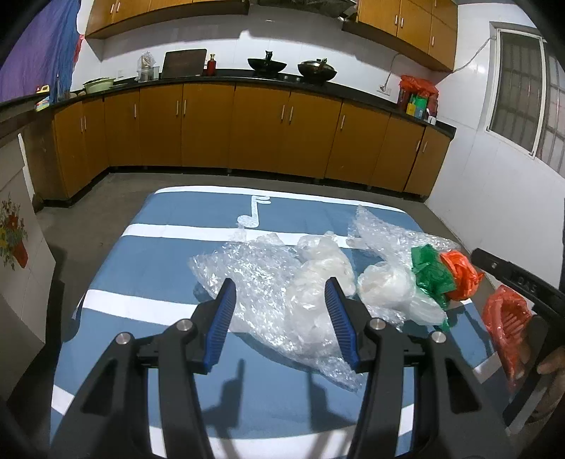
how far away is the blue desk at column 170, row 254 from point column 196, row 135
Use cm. 144.6 cm
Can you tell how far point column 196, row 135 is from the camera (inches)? 55.1 in
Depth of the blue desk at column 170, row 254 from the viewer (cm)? 25.1 cm
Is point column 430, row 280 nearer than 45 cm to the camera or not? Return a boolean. true
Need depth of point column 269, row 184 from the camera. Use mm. 1627 mm
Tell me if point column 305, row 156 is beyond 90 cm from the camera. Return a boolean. true
